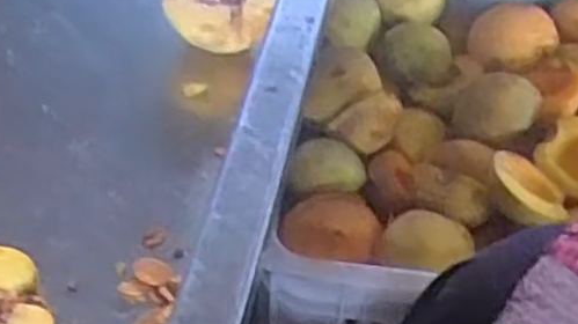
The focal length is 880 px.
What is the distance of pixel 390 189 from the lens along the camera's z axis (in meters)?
0.66

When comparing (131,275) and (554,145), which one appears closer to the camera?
(131,275)

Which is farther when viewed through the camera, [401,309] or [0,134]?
[401,309]

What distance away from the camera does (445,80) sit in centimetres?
74.5

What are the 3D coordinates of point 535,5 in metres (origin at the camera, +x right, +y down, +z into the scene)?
(0.216, -0.138, 0.779)

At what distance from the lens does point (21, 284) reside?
36.1 centimetres

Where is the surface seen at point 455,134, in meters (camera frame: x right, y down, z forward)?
(0.129, -0.021, 0.690)

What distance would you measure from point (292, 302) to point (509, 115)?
22.4cm

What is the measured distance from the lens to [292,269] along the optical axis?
57.5 centimetres

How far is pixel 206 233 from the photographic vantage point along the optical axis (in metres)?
0.36

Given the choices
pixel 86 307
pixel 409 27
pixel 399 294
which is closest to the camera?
pixel 86 307

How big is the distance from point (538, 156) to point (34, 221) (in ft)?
1.28

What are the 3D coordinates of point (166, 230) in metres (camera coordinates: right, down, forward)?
(-0.059, 0.033, 0.420)

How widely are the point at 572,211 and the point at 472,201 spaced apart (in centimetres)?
7.4

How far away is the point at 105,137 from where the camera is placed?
0.46 meters

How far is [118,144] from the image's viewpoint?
46.0 cm

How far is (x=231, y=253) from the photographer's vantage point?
35.0 centimetres

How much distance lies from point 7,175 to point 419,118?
36.2cm

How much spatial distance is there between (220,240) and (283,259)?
0.22 meters

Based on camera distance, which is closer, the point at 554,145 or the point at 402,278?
the point at 402,278

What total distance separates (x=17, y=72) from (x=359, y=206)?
0.26m

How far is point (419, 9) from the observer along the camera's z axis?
0.79 meters

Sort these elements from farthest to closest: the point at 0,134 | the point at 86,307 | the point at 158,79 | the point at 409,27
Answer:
the point at 409,27, the point at 158,79, the point at 0,134, the point at 86,307
